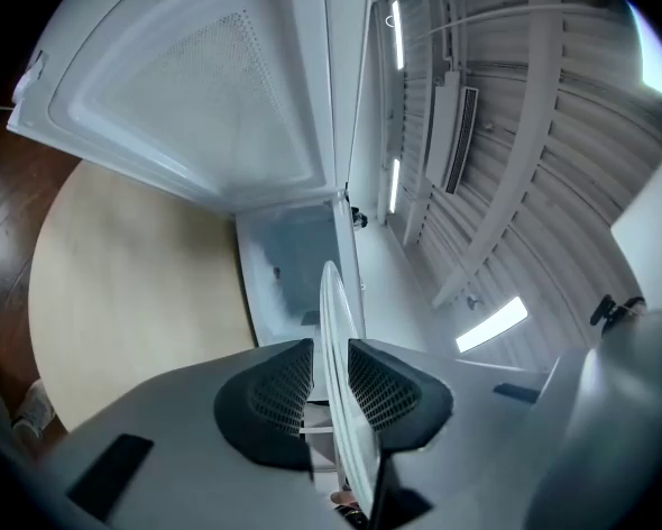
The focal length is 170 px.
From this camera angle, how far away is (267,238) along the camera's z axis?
16.96 inches

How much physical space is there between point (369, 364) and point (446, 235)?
340.5cm

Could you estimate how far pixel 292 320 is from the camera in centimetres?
46.1

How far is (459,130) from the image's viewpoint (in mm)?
1414

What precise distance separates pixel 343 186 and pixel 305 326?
338mm

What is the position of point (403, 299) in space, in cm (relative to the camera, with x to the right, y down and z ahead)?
(144.7, 69.5, 321.7)

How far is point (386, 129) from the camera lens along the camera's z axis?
9.672 ft

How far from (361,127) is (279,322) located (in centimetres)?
421.8

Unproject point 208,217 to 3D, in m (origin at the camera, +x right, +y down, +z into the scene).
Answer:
(-0.223, -0.085, 0.262)

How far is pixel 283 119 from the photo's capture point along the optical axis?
0.393ft

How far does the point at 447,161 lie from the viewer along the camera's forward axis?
6.021 ft

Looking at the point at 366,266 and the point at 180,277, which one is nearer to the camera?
the point at 180,277

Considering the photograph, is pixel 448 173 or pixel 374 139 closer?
pixel 448 173

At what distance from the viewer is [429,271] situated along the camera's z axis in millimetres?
3467

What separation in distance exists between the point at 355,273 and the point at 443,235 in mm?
3256

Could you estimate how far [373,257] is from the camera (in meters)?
3.961

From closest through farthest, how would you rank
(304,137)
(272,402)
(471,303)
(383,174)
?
(272,402)
(304,137)
(471,303)
(383,174)
